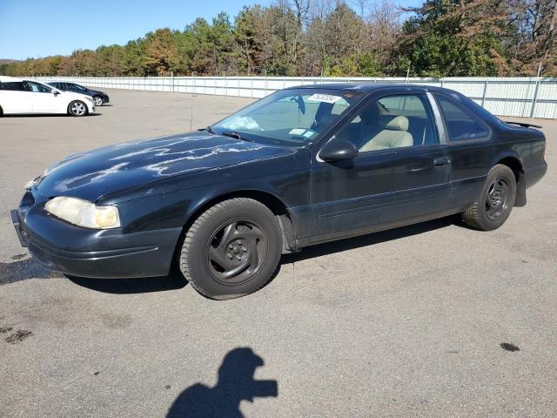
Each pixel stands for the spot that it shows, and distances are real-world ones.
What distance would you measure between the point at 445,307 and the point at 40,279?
10.1ft

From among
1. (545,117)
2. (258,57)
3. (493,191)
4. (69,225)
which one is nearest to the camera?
(69,225)

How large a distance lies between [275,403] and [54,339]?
1.45 meters

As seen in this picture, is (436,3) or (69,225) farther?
(436,3)

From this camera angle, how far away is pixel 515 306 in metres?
3.37

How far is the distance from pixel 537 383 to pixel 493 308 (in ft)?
2.85

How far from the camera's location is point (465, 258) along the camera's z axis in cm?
427

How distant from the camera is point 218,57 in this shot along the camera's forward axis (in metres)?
65.1

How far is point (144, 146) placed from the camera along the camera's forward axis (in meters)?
3.93

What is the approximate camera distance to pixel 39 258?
122 inches

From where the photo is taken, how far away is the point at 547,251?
177 inches

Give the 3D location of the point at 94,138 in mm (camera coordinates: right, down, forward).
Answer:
(-4904, -1866, 12344)

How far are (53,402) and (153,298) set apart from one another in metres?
1.18

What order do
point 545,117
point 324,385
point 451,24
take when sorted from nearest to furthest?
point 324,385 < point 545,117 < point 451,24

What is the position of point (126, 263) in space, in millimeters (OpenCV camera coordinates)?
(-972, 348, 2967)

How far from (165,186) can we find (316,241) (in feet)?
4.38

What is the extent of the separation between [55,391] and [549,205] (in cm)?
627

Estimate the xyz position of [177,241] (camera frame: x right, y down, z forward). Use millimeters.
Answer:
(-676, 218, 3090)

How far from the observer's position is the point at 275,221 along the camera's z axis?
3453 millimetres

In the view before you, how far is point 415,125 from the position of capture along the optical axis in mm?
4289

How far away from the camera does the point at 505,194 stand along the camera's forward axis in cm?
512

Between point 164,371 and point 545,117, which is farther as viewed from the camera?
point 545,117

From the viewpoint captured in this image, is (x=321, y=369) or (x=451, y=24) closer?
(x=321, y=369)
